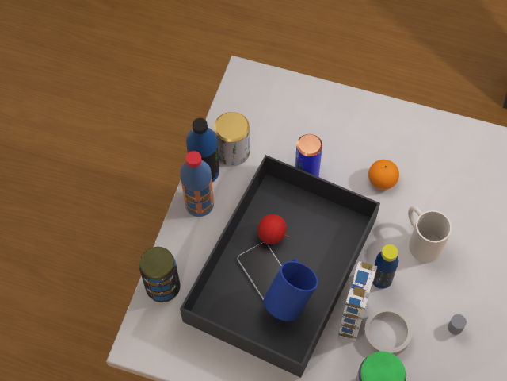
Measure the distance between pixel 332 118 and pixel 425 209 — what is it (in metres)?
0.296

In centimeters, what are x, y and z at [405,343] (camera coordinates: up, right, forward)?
(-29.7, 29.5, 177.2)

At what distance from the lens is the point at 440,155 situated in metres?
1.994

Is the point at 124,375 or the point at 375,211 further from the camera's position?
the point at 124,375

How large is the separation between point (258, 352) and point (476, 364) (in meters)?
0.426

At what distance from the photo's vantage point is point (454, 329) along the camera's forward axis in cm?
178.1

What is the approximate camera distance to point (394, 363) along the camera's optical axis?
5.349 ft

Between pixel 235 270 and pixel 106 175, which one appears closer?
pixel 235 270

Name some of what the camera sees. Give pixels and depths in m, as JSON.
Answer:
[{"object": "can", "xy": [309, 154], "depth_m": 1.845}, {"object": "jar", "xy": [159, 274], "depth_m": 1.727}]

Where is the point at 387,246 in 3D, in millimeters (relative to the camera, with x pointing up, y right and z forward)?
(-107, 257, 1746)

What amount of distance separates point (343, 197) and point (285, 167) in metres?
0.136

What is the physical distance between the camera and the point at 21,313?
2.506m

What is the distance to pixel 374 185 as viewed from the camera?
1.930 m

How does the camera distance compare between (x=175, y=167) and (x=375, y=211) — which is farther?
(x=175, y=167)

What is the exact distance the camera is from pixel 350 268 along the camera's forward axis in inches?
71.70

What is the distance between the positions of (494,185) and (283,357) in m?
0.618

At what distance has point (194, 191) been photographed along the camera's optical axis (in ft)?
5.998

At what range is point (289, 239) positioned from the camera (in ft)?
6.233
